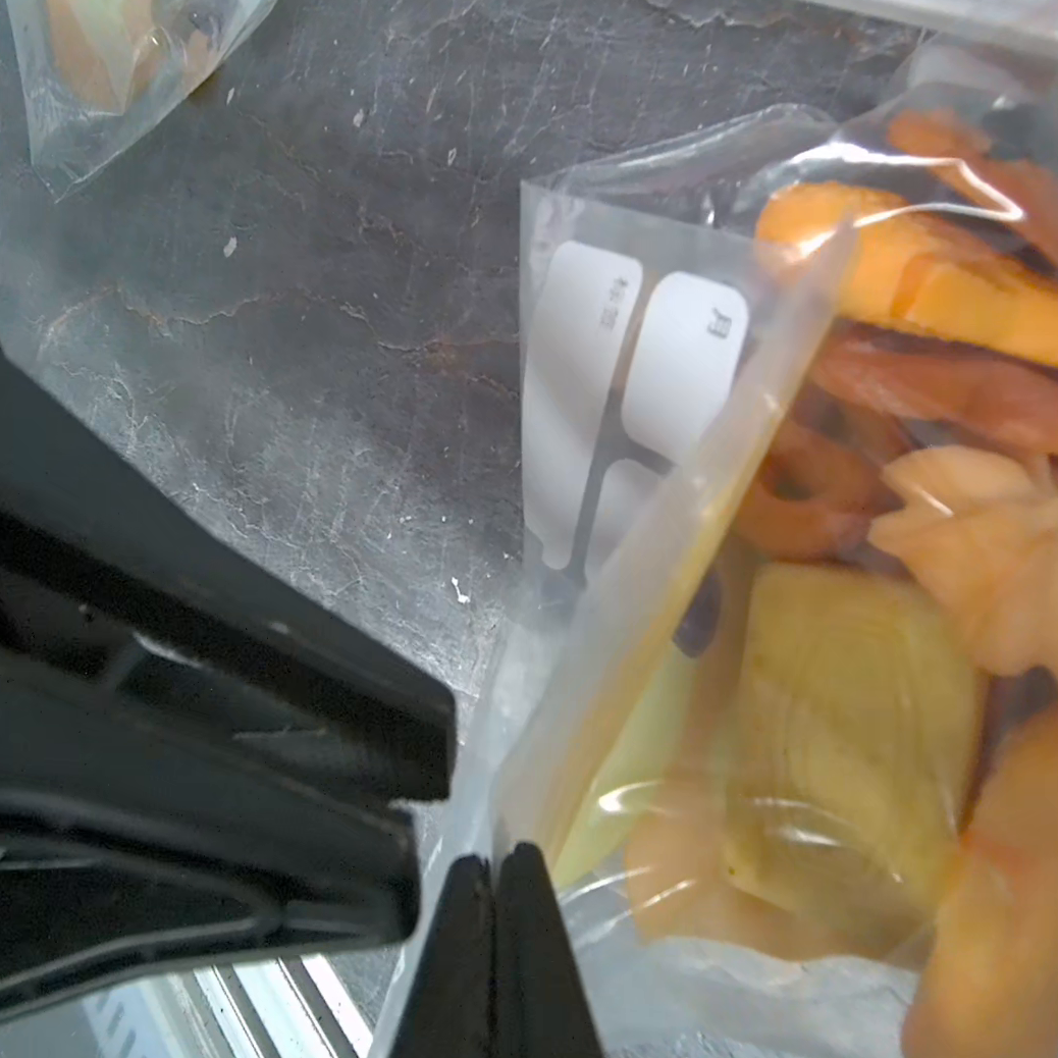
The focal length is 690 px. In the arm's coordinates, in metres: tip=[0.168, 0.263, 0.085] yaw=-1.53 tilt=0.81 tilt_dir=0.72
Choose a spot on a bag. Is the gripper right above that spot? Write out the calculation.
Bag: at (131, 6)
Spot straight below the gripper: (489, 911)
Error right in the image ≈ -0.215 m
Error up in the image ≈ 0.277 m
Image right, in the arm's axes = (cos(yaw), sin(yaw)) = (cos(-1.53), sin(-1.53)) = (0.041, -0.999)
Image up, in the arm's axes = (-sin(yaw), cos(yaw)) = (0.999, 0.041)
Move = error right × image right + error up × image up = -0.215 × (0.041, -0.999) + 0.277 × (0.999, 0.041) = (0.268, 0.226) m
Target = tip + move = (0.168, 0.263) + (0.268, 0.226) = (0.436, 0.489) m
Distance to move = √(0.268² + 0.226²) = 0.351 m
Lined up (within 0.02 m)? 0.351 ≥ 0.02, so no
